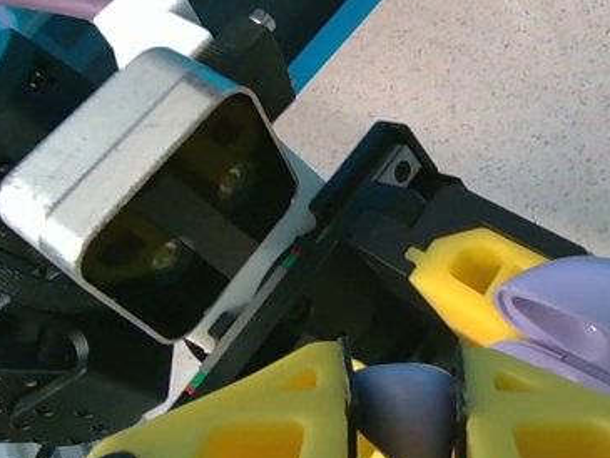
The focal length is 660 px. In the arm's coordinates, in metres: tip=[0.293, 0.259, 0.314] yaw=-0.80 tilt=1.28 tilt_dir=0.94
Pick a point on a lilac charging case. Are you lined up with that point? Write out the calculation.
Lilac charging case: pixel (605, 325)
Where the gripper would land if lowered vertically: (408, 383)
Gap right in the picture: about 0.025 m
Gap up in the picture: about 0.013 m
Picture right, in the arm's axes = (cos(yaw), sin(yaw)) = (cos(-0.80), sin(-0.80)) = (0.697, -0.717)
Picture up, in the arm's axes = (-sin(yaw), cos(yaw)) = (0.717, 0.697)
Move = gap right * picture right + gap up * picture up = 0.025 * (0.697, -0.717) + 0.013 * (0.717, 0.697) = (0.027, -0.009) m
Goal = tip + move = (0.293, 0.259) + (0.027, -0.009) = (0.320, 0.250) m
Length of the move = sqrt(0.027^2 + (-0.009)^2) = 0.028 m
Lined up (within 0.02 m)? 0.028 >= 0.02, so no
